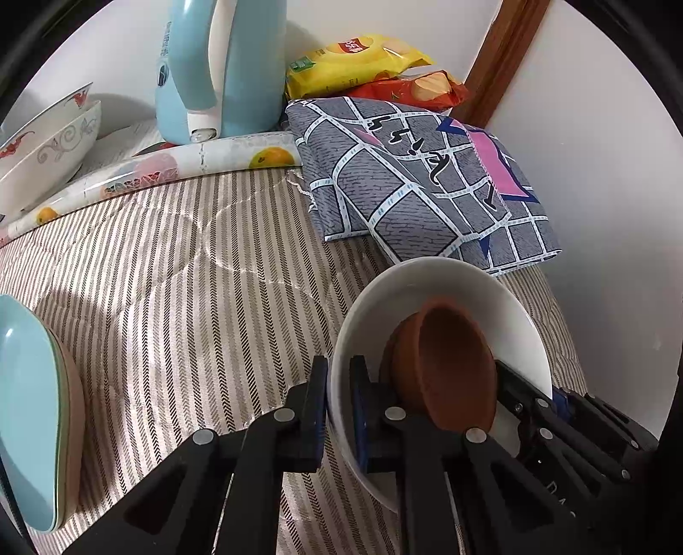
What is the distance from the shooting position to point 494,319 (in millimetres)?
130

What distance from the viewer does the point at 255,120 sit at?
0.669ft

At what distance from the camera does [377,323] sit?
118mm

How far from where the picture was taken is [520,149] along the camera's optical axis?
32.0 centimetres

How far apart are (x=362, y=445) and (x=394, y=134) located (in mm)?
220

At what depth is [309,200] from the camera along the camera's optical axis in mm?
202

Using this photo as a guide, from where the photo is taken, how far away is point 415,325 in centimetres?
9.7

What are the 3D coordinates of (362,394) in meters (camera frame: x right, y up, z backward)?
(0.008, -0.034, -0.085)

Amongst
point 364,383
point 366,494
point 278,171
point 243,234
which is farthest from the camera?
point 278,171

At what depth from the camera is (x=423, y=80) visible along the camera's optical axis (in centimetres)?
19.3

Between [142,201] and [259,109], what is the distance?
13.9 centimetres

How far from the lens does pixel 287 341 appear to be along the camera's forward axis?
0.15m

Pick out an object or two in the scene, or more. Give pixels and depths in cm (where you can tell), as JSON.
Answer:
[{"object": "rolled fruit-print mat", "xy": [150, 175], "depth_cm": 16.1}, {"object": "light blue kettle", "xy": [218, 68]}, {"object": "folded grey checked cloth", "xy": [427, 184]}, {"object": "brown clay bowl", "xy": [448, 367], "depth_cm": 12.1}, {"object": "white bowl", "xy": [450, 291]}]

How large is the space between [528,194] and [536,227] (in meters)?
0.05

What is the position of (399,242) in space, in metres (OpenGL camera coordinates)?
(0.034, 0.029, -0.139)

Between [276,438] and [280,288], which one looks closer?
[276,438]

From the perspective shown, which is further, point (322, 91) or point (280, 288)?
point (322, 91)

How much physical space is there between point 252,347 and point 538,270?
0.32 m
